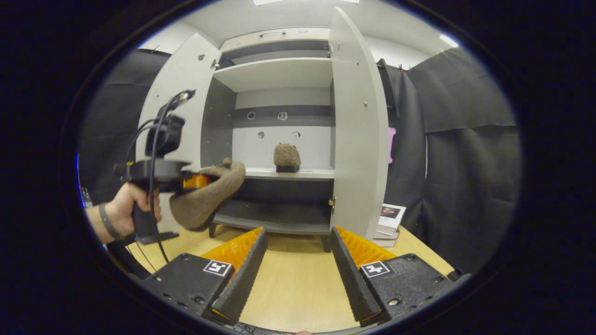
Prompt: How far does the brown fuzzy shoe seen at [286, 156] lie from the point of view of this shot?
Response: Around 38.2 centimetres.

Prompt: To pick up the brown fuzzy shoe seen at [286, 156], how wide is it across?
Response: Around 6.8 centimetres across.

